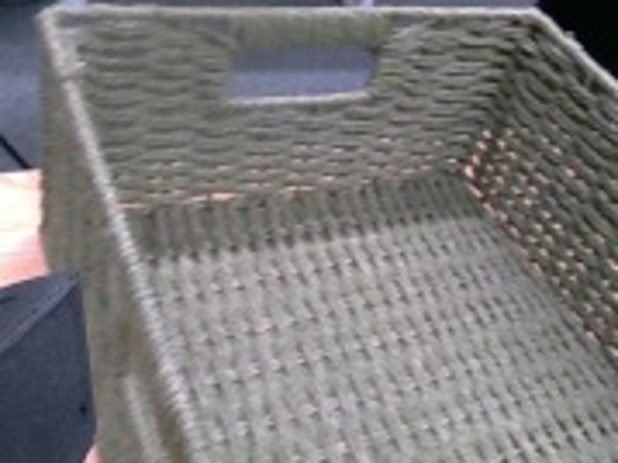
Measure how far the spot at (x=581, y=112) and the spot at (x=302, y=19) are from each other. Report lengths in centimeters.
approx. 15.0 cm
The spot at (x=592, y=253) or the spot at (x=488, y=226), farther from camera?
the spot at (x=488, y=226)
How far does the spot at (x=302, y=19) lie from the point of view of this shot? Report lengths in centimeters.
approx. 35.3 cm
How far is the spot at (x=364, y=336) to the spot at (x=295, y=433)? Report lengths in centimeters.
approx. 6.8 cm
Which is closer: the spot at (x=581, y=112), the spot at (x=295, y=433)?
the spot at (x=295, y=433)
